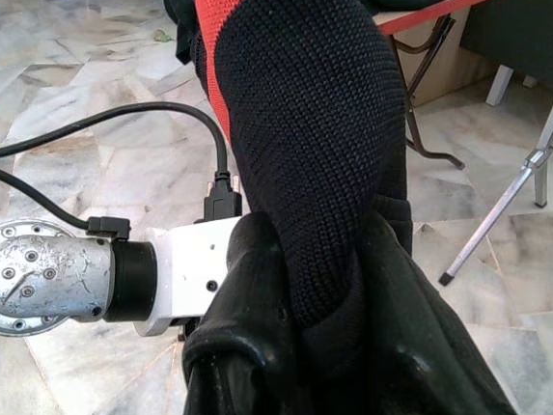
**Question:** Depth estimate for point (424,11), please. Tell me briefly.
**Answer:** Roughly 0.553 metres from the viewpoint.

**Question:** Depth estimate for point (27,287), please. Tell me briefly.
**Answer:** Roughly 0.207 metres from the viewpoint.

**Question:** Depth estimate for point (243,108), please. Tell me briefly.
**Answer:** Roughly 0.069 metres from the viewpoint.

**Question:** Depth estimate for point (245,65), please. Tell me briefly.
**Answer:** Roughly 0.068 metres from the viewpoint.

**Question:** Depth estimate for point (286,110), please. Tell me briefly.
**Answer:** Roughly 0.064 metres from the viewpoint.

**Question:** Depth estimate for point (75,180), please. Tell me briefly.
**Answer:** Roughly 1.372 metres from the viewpoint.

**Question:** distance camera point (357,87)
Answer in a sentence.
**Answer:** Point (357,87) sits about 0.064 metres away.

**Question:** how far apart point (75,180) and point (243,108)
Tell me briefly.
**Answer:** About 1.486 metres.

